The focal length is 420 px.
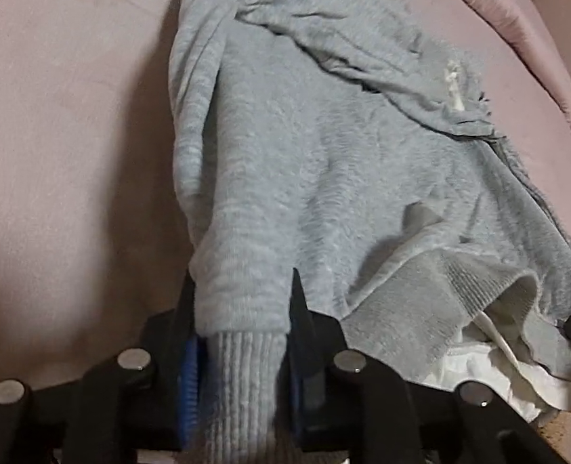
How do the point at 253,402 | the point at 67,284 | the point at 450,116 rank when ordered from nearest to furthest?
the point at 253,402
the point at 67,284
the point at 450,116

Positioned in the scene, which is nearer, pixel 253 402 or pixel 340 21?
pixel 253 402

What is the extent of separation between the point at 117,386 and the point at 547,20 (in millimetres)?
1990

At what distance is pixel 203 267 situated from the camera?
0.110m

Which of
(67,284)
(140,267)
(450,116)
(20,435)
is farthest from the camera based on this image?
(450,116)

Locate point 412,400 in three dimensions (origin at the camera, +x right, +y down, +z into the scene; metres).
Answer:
(0.027, 0.036, 0.080)

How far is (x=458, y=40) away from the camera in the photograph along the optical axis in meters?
0.564

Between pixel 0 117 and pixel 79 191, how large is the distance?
0.053 metres

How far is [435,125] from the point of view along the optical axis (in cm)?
36.4

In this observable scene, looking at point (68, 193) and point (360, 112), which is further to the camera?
point (360, 112)

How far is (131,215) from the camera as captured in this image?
18.1 centimetres

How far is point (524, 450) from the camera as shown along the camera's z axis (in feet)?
0.194

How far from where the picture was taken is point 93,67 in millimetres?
189

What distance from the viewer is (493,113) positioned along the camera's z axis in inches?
20.97

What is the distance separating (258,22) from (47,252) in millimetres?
207

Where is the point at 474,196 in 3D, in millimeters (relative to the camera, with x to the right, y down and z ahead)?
(173, -28, 353)

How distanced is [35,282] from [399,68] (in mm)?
330

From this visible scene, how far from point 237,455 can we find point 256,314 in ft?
0.110

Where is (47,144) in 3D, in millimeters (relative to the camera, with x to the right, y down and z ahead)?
(-108, -38, 164)

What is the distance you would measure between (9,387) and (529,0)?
1414mm

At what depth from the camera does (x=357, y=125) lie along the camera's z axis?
0.293 meters

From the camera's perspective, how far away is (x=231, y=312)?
3.80 inches
